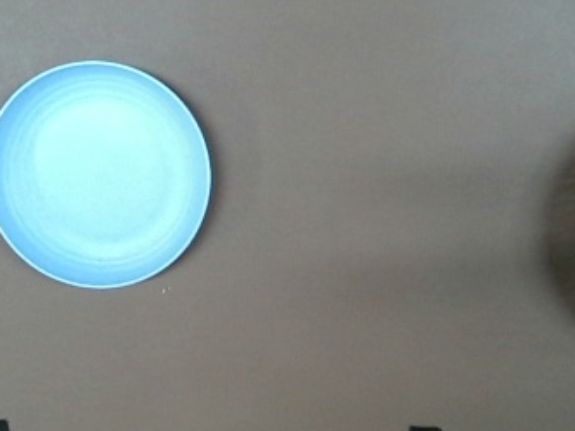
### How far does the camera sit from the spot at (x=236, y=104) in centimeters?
59.4

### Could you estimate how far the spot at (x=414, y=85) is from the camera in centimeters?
59.9

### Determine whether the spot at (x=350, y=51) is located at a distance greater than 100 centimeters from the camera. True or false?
False.

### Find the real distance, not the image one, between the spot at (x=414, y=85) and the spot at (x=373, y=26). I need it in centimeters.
6.3

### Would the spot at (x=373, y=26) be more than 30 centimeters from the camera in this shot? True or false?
True.

